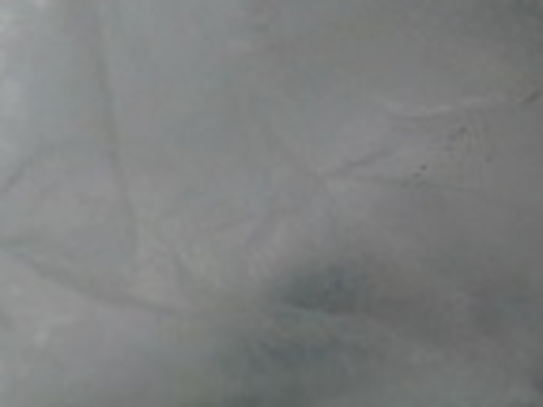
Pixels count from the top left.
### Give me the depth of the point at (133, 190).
125 millimeters.

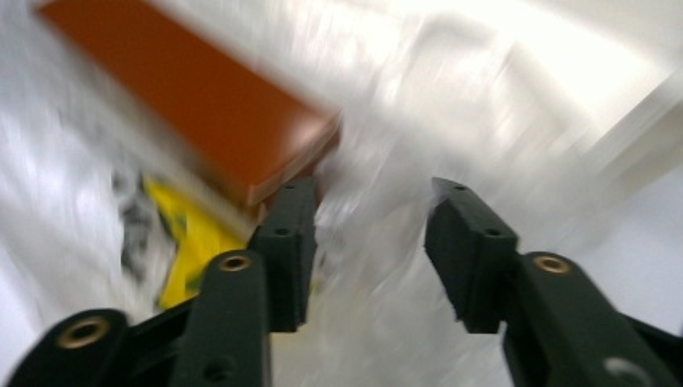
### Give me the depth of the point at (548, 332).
54 millimeters.

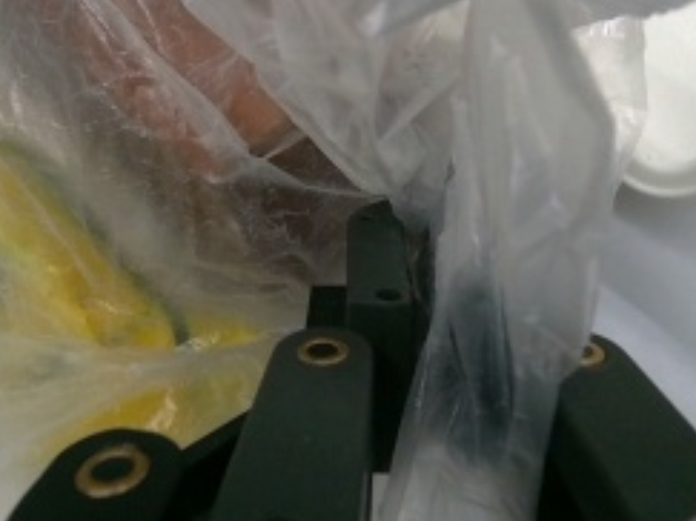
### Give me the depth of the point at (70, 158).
145 millimeters.

